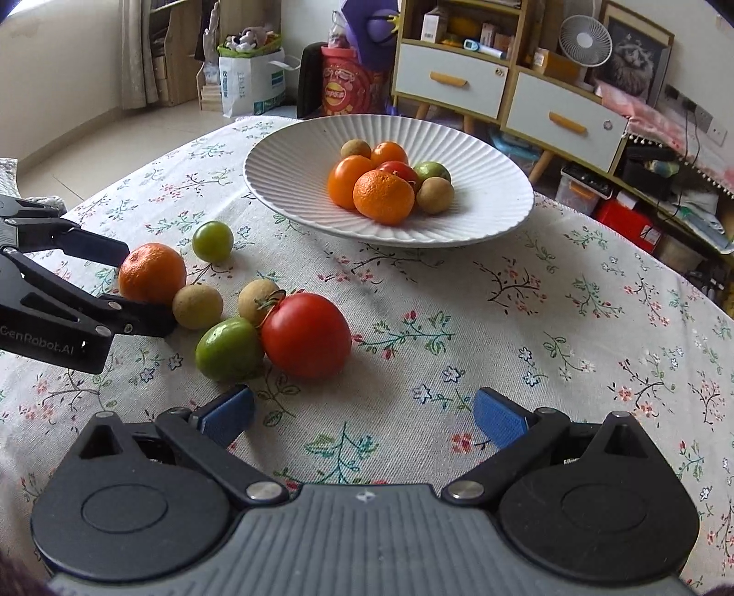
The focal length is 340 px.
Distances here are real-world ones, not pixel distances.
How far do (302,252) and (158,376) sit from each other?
0.112 metres

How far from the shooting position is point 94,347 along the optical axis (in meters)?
0.101

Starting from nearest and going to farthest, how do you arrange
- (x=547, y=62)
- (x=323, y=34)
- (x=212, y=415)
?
(x=212, y=415), (x=547, y=62), (x=323, y=34)

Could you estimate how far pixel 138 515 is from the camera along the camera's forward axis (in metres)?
0.041

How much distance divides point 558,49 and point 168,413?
1229mm

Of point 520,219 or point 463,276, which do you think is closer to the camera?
point 520,219

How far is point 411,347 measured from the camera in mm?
166

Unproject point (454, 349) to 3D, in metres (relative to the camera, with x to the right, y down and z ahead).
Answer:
(0.045, 0.019, 0.167)

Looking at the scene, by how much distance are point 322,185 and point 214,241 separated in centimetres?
9.2

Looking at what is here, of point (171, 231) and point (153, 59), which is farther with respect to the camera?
point (153, 59)

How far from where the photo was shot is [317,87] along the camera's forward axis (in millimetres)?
1129

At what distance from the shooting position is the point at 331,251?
21.5 cm

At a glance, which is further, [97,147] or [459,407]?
[97,147]

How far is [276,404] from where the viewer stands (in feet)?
0.474

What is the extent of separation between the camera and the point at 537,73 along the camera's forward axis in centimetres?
70.0

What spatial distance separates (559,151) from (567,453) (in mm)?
1062

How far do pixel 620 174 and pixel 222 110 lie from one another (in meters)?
1.708

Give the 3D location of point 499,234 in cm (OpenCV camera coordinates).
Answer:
(7.1, -4.1, 16.8)

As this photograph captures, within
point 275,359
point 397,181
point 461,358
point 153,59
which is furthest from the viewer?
point 153,59

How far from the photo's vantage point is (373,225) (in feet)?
0.649

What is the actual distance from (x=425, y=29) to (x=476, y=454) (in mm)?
1157

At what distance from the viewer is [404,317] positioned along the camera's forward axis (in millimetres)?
181

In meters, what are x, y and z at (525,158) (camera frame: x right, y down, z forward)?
(0.521, -0.495, 0.937)
